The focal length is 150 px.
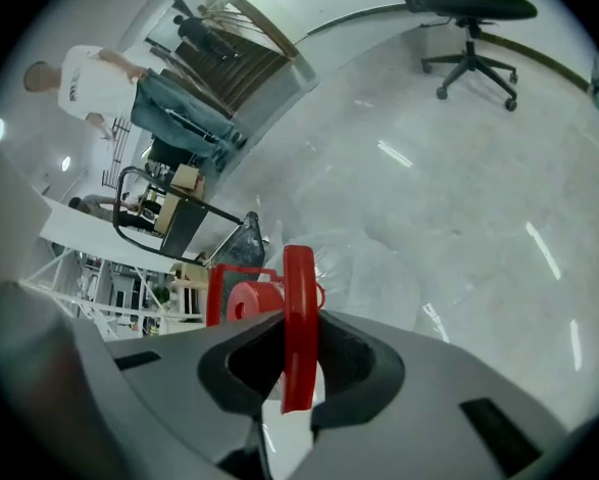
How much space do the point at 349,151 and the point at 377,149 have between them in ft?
0.515

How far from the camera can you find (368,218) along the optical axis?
2.078 ft

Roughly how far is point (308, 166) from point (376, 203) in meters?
0.512

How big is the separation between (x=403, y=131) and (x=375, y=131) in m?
0.157

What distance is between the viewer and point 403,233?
532 mm

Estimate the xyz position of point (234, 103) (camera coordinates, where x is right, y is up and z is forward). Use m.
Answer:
(-1.070, 2.165, 1.881)

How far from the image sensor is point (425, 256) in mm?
467

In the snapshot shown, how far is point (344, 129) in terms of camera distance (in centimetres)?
80.9

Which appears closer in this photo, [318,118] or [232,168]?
[318,118]

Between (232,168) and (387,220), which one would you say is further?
(232,168)

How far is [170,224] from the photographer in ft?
2.170

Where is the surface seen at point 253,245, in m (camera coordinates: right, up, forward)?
(-0.241, -0.030, 0.794)

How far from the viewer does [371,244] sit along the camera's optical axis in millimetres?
605

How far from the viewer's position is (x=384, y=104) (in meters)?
0.662

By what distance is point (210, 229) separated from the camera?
52.06 inches

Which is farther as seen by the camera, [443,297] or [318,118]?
[318,118]

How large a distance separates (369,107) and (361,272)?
97.1cm
